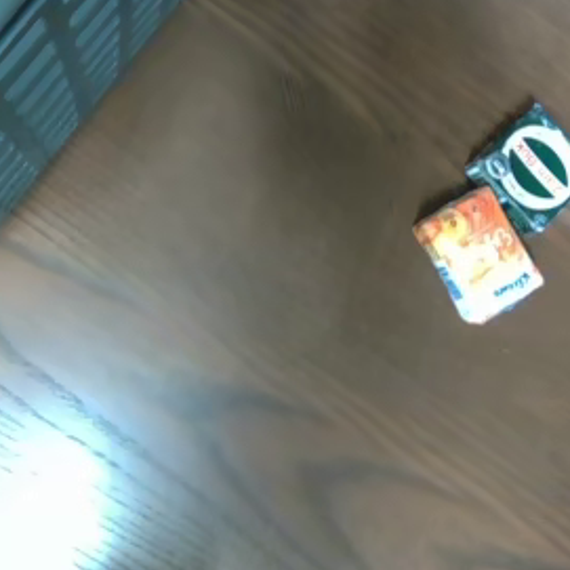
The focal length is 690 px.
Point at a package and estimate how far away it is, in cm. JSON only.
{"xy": [470, 238], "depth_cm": 42.9}
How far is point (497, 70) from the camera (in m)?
0.48
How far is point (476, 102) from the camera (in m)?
0.47
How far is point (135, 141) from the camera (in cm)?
43.5
